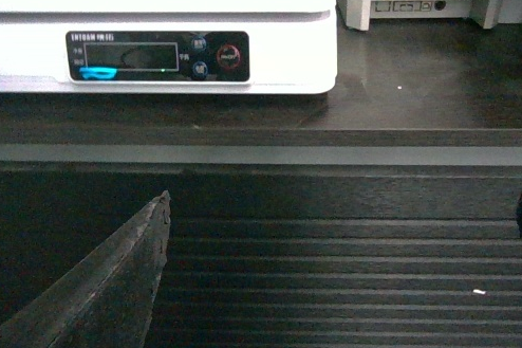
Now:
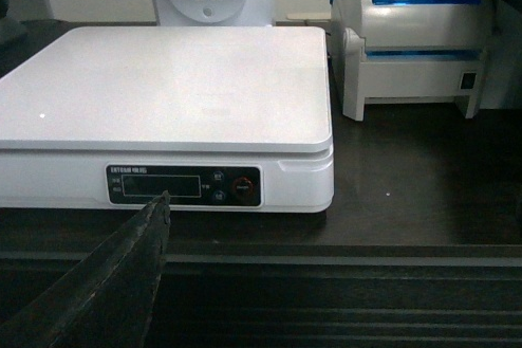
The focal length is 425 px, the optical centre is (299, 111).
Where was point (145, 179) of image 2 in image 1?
[112, 48]
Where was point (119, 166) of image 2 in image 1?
[82, 33]
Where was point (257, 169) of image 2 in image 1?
[244, 34]
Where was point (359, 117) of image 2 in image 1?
[365, 26]
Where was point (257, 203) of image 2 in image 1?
[245, 77]
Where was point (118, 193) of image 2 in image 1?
[81, 67]
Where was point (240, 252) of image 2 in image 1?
[225, 139]
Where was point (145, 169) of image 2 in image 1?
[112, 36]
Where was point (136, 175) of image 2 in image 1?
[102, 43]
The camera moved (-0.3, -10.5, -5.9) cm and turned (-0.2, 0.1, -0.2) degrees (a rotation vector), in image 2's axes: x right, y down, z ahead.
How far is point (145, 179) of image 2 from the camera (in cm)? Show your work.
Match in image 1: (112, 48)
Lens distortion: small
Without the rotation = (112, 48) rotated by (0.2, -0.1, 0.2) degrees = (111, 46)
Shift in y = 46 - 179 = -133 px
Pixels from centre = 46 - 111 = -65 px
Depth = (focal length * move down - pixels from centre * move ahead) / shift = (425 * (-10.5) - (-65) * (-5.9)) / (-133) = (-4462.5 - 383.5) / (-133) = -4846 / (-133) = 36.4 cm
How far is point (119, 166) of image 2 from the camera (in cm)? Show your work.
Match in image 1: (82, 33)
Lens distortion: small
Without the rotation = (82, 33) rotated by (0.2, -0.1, 0.2) degrees = (81, 31)
Shift in y = 31 - 166 = -135 px
Pixels from centre = 31 - 111 = -80 px
Depth = (focal length * move down - pixels from centre * move ahead) / shift = (425 * (-10.5) - (-80) * (-5.9)) / (-135) = (-4462.5 - 472) / (-135) = -4934.5 / (-135) = 36.6 cm
